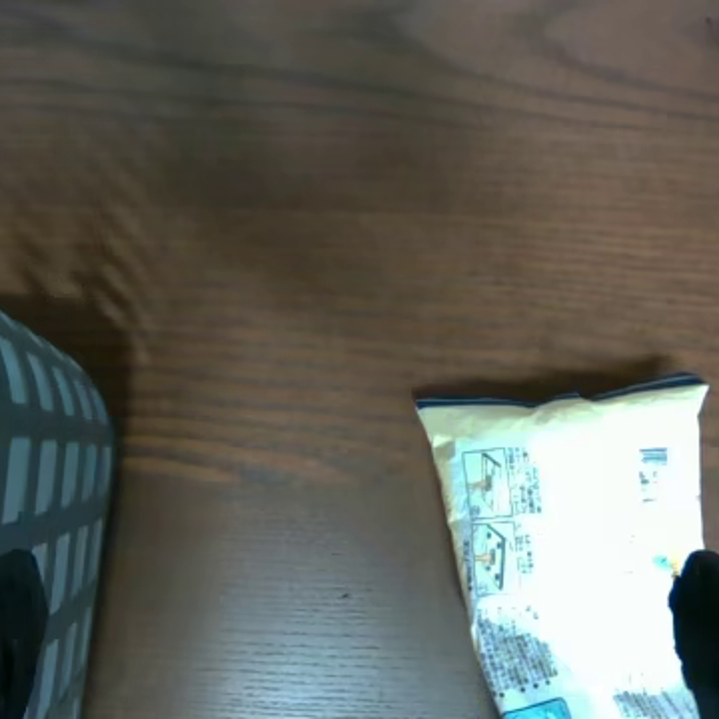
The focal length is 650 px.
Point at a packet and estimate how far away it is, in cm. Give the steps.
Pixel: (568, 472)
Edges: (454, 547), (702, 547)
Size in the image = 702 - 454 = 248 px
Physical size: about 11.2 cm
Distance = focal length * physical size / size in the image = 650 * 11.2 / 248 = 29.4 cm
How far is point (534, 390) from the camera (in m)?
0.331
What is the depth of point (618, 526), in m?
0.285
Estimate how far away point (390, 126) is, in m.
0.350
